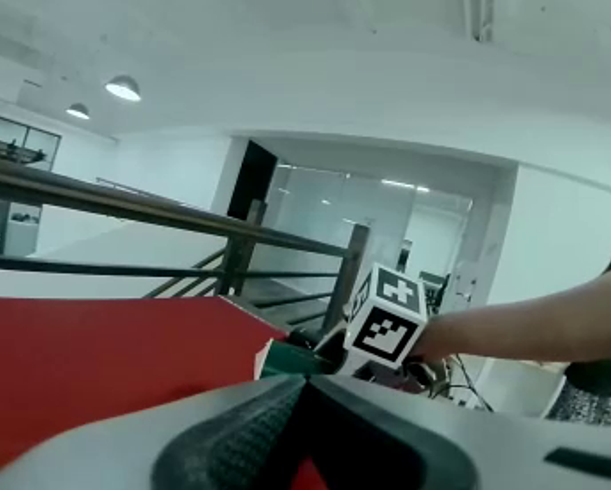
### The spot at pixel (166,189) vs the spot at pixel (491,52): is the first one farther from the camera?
yep

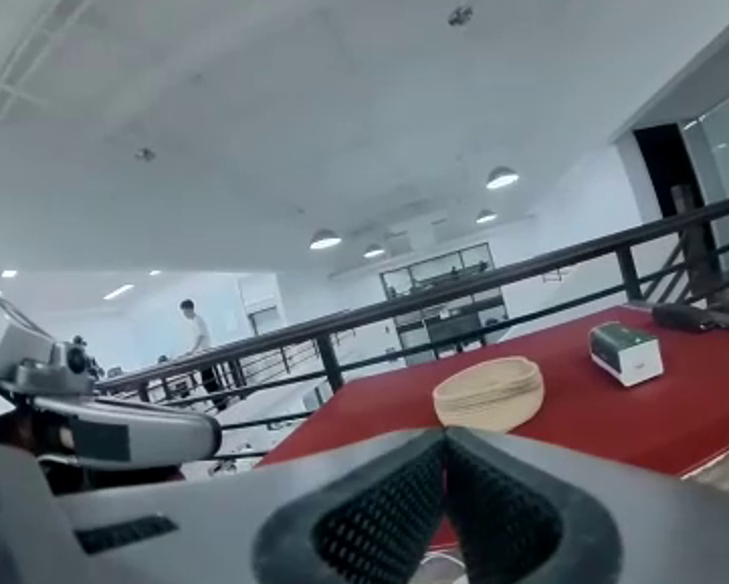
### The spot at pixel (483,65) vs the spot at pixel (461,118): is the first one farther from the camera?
nope

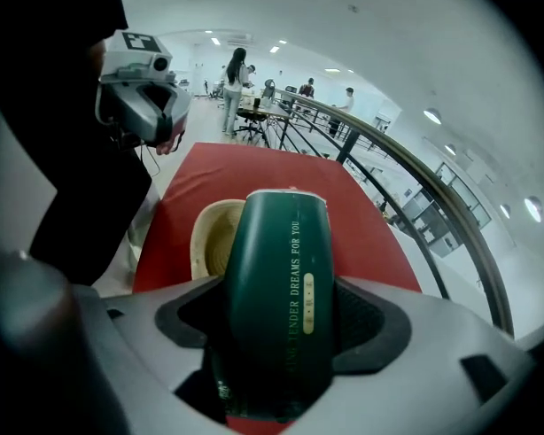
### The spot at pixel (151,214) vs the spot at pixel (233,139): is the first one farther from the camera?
nope

